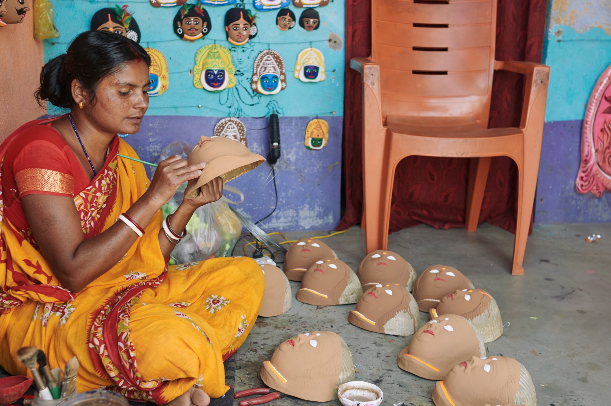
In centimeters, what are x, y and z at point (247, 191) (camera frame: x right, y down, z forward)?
(-34, -7, 314)

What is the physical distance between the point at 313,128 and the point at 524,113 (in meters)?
1.14

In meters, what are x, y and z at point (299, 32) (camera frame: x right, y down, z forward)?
(-0.03, -0.95, 2.98)

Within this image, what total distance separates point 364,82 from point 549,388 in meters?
1.51

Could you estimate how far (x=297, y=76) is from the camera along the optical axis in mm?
3023

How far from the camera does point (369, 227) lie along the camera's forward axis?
2.71 meters

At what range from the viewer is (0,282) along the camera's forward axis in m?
1.55

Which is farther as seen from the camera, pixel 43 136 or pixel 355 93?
pixel 355 93

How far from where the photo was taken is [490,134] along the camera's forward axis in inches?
101

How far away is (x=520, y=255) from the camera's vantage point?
267cm

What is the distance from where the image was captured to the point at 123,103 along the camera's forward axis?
1.58 metres

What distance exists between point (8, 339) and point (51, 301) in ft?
0.64

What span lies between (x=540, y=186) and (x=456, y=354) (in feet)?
6.25

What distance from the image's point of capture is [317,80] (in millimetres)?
3050

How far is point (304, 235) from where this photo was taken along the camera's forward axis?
3.17 metres

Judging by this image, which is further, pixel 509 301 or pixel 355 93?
pixel 355 93

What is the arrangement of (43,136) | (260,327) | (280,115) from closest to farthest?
1. (43,136)
2. (260,327)
3. (280,115)

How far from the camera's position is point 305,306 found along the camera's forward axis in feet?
7.56

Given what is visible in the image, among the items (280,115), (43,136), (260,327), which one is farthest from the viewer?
(280,115)

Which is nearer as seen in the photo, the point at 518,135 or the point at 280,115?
the point at 518,135

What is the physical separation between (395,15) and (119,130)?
6.08ft

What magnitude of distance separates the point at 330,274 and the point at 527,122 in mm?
1205

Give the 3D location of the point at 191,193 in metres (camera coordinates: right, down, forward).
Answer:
(-0.36, -0.03, 1.70)
